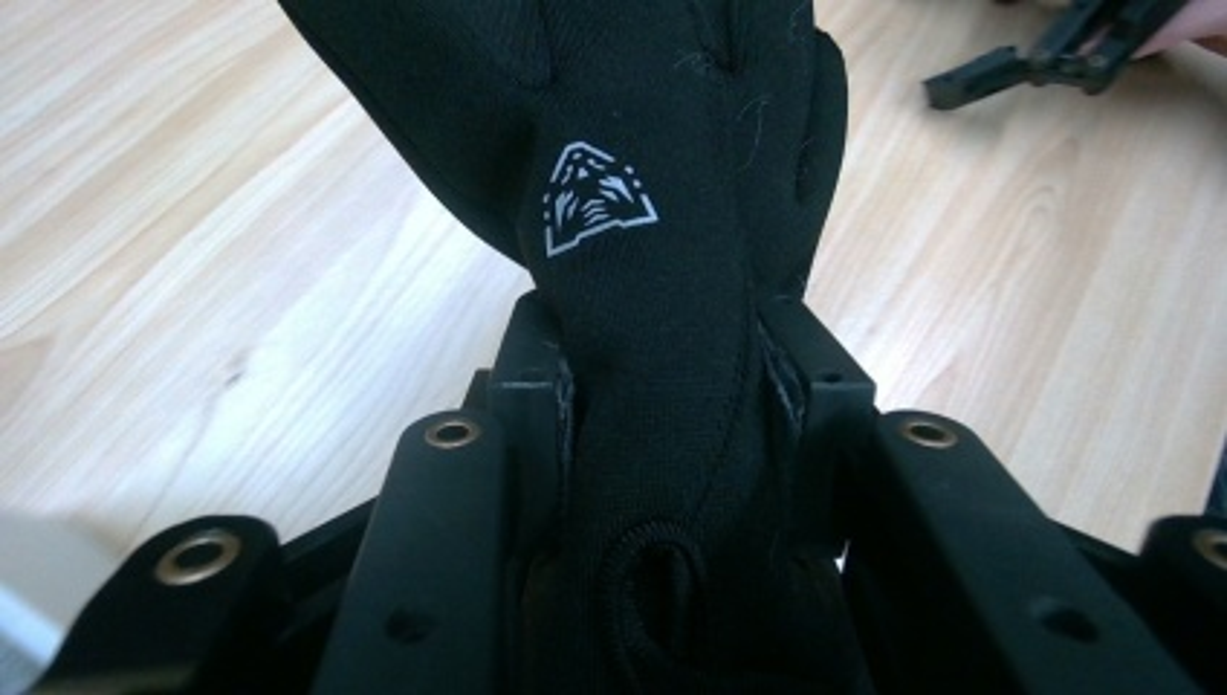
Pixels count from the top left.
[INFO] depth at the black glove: 9cm.
